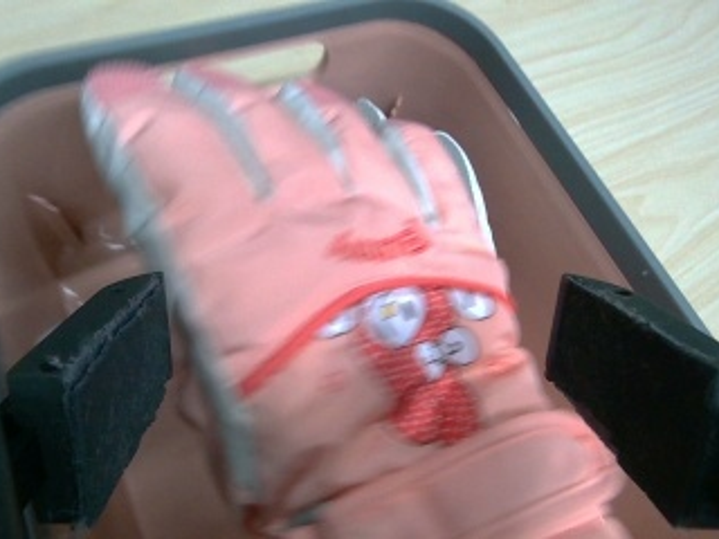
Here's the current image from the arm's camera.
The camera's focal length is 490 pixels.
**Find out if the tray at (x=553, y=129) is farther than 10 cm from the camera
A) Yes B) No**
A)

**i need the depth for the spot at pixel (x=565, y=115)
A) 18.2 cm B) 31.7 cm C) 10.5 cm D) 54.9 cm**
B)

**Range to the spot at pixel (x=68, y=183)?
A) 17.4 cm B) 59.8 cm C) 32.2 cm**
A)

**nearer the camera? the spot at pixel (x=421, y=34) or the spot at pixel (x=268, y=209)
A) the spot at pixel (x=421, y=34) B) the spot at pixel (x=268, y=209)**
B)

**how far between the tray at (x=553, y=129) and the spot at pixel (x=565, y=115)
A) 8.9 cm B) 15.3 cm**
B)

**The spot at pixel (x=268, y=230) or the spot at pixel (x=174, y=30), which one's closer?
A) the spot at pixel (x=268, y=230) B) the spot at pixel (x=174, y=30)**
A)

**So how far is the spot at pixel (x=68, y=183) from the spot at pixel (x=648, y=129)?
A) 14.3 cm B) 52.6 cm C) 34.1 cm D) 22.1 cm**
C)

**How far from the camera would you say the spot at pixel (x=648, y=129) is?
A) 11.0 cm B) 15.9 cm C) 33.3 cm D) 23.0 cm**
C)

